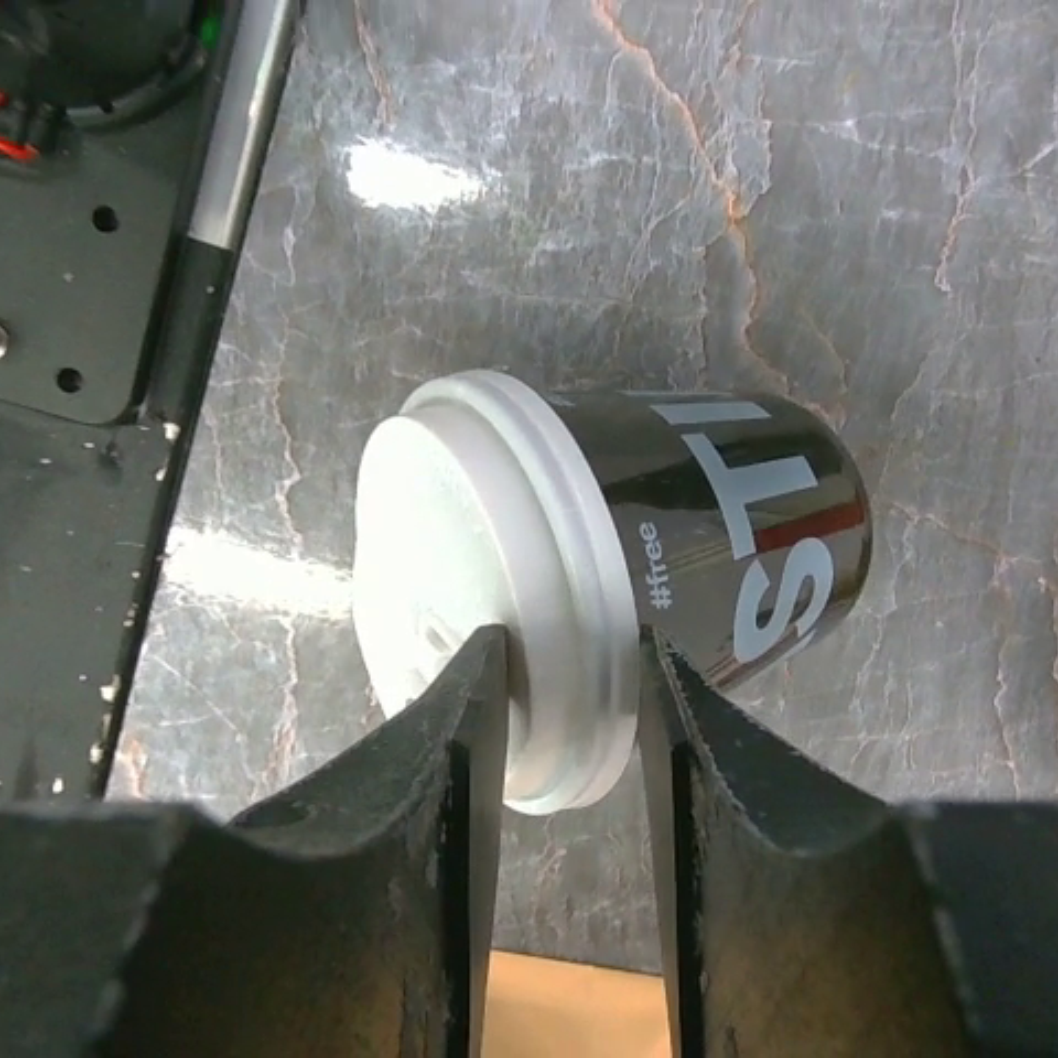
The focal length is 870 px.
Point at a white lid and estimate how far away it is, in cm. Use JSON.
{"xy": [486, 527], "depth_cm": 14.1}
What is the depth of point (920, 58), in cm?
23.7
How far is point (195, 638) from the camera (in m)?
0.239
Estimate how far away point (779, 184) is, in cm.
23.8
